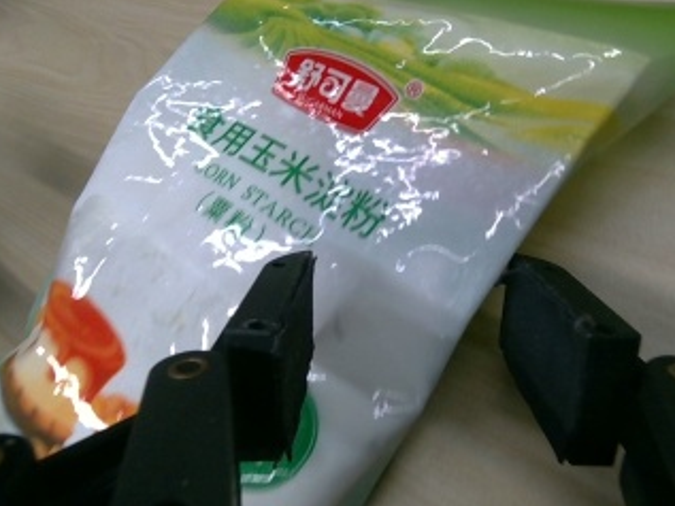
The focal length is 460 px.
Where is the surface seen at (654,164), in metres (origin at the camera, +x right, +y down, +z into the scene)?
(0.084, -0.024, 0.118)

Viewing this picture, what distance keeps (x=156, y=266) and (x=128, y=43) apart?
0.666ft

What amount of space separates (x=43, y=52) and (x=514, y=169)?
31.4 cm

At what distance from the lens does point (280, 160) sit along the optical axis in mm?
109

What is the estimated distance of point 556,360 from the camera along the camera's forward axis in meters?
0.074

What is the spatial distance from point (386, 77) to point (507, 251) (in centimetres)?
4.9

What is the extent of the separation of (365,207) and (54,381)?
0.083 metres

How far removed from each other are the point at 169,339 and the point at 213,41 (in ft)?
0.312

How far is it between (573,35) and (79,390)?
0.438ft

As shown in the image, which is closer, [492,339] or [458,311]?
[458,311]

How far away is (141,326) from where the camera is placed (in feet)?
0.326

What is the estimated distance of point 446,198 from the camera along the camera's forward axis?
9.2 centimetres

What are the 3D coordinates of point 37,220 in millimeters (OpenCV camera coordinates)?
(-146, -16, 233)

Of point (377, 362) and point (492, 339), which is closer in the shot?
point (377, 362)

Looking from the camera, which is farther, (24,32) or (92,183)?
(24,32)

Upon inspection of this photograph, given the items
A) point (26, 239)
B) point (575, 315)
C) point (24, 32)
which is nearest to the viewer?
point (575, 315)

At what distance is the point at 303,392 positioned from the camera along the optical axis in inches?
3.28

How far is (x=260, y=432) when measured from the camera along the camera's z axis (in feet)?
0.234

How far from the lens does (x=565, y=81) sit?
0.299 ft

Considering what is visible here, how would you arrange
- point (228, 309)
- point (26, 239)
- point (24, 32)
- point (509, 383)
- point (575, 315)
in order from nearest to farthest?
point (575, 315)
point (228, 309)
point (509, 383)
point (26, 239)
point (24, 32)

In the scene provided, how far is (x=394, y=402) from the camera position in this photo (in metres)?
0.087

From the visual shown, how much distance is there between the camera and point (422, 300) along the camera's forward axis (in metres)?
0.089

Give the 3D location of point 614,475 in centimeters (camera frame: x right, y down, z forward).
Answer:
(5.8, 4.6, 9.3)
